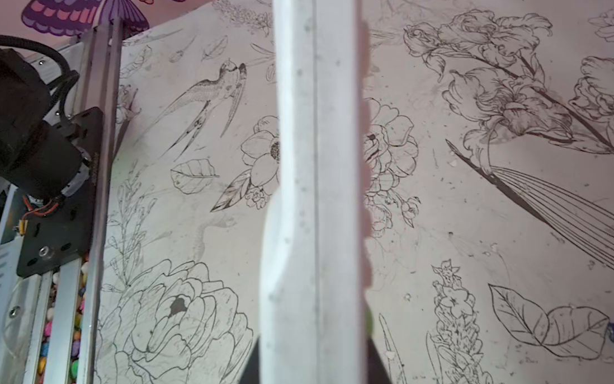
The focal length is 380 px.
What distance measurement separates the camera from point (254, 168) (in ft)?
1.220

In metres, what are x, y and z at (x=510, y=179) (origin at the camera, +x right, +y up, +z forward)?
(0.159, 0.011, 0.296)

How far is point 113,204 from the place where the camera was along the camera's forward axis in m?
0.399

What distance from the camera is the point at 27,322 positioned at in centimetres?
35.1

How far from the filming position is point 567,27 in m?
0.350

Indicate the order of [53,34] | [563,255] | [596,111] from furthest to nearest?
[53,34] → [596,111] → [563,255]

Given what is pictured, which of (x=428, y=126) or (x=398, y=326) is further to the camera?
(x=428, y=126)

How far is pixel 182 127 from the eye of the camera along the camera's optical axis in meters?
0.430

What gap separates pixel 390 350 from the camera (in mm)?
264

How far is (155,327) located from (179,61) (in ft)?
1.062

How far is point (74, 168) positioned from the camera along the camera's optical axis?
15.88 inches

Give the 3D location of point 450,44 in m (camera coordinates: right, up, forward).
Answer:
(0.151, 0.146, 0.380)

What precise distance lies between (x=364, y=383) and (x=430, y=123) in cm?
30.9

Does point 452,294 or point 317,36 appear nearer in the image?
point 317,36

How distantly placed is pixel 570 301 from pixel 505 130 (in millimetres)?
132

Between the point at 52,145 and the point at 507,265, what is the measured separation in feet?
1.373

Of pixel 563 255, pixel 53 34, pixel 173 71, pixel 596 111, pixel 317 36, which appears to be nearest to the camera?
pixel 317 36

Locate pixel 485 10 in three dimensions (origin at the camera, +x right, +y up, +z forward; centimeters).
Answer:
(19.5, 18.6, 39.1)

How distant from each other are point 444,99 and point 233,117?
0.222m

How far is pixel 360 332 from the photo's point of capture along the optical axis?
62mm

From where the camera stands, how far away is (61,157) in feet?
1.276

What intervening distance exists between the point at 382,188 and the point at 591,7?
27.9 centimetres

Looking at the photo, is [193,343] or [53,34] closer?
[193,343]
